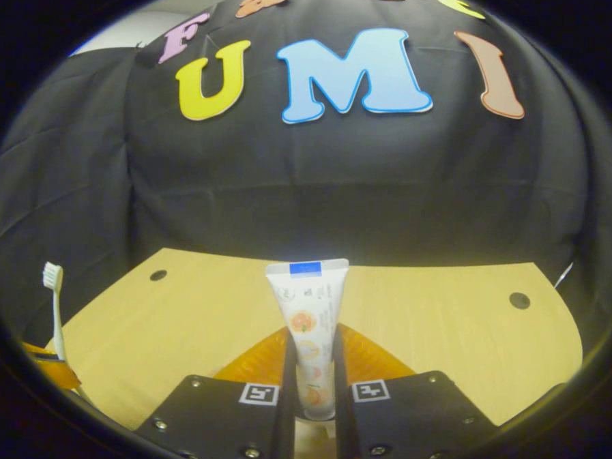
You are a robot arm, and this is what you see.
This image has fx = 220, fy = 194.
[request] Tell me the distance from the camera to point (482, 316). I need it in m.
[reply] The range from the camera to point (482, 316) is 0.239 m.
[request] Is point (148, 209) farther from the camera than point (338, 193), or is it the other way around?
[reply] Ranking point (148, 209) and point (338, 193) by depth, the farther comes out as point (148, 209).
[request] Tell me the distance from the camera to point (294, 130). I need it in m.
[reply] The camera is separated from point (294, 130) by 0.488 m.
